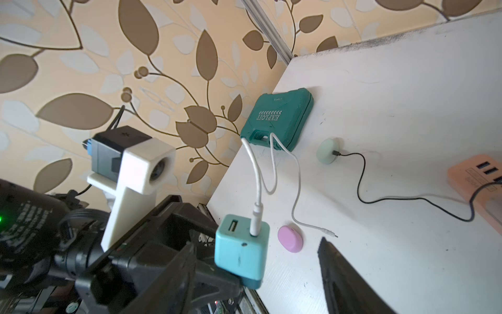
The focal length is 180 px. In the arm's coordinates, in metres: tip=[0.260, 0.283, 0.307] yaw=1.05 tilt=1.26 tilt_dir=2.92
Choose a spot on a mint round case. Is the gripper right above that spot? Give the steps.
Mint round case: pixel (330, 151)
Where the gripper would land: (387, 289)
Gap right in the picture ~ -0.015 m
Gap up in the picture ~ 0.255 m
Picture right, in the arm's axes = (cos(yaw), sin(yaw)) = (cos(1.05), sin(1.05)) = (0.498, 0.867)
Picture up, in the arm's axes = (-sin(yaw), cos(yaw)) = (-0.867, 0.498)
Move = gap right * picture right + gap up * picture up = -0.015 * (0.498, 0.867) + 0.255 * (-0.867, 0.498) = (-0.229, 0.114) m
New position = tip + move = (0.260, 0.283) + (-0.229, 0.114) = (0.031, 0.397) m
Length of the move = sqrt((-0.229)**2 + 0.114**2) = 0.256 m
Lined up (within 0.02 m)? 0.256 >= 0.02, so no
